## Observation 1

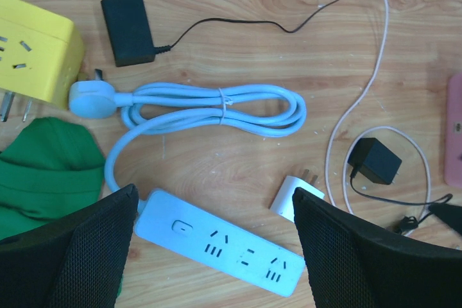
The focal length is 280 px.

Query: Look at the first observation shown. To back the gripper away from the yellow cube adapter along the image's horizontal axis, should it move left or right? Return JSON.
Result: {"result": "right"}
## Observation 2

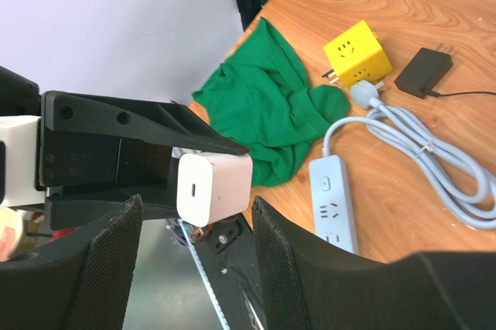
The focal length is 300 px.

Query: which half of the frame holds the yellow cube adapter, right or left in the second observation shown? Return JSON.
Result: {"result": "right"}
